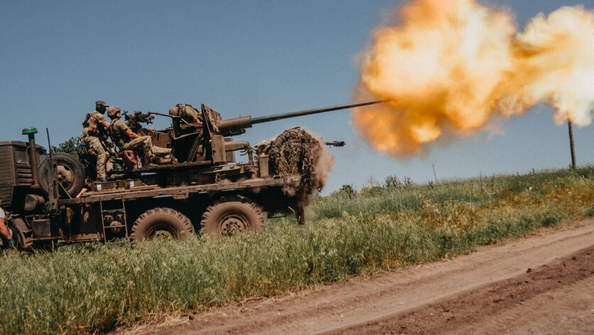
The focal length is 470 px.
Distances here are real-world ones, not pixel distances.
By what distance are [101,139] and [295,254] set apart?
6690mm

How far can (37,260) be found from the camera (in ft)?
26.2

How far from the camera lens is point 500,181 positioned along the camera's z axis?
21.3m

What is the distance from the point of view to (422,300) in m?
6.43

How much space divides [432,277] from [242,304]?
312 cm

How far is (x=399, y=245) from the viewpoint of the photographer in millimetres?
8864

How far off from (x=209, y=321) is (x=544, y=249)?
6.80 meters

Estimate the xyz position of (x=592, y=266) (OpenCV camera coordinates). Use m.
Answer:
(4.47, 1.50, 7.41)

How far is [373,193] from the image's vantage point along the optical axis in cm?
2144

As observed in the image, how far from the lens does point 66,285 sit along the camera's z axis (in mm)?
6094

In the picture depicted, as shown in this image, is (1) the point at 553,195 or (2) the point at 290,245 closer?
(2) the point at 290,245

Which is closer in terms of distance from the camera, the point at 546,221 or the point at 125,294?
the point at 125,294

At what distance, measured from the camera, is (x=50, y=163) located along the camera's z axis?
10.8 metres

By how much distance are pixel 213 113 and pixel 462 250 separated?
22.3 feet

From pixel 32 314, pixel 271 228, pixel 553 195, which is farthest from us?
pixel 553 195

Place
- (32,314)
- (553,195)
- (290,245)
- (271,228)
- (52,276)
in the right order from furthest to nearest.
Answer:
(553,195) → (271,228) → (290,245) → (52,276) → (32,314)

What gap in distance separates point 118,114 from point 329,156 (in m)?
5.45

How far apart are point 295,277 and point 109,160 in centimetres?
666

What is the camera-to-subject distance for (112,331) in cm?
574

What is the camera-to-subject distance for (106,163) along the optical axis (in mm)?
11580

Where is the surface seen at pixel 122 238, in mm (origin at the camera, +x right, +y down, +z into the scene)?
(-4200, 1696, 11127)

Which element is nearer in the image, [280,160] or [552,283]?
[552,283]

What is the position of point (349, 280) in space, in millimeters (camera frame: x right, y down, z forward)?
(825, 1807, 7615)
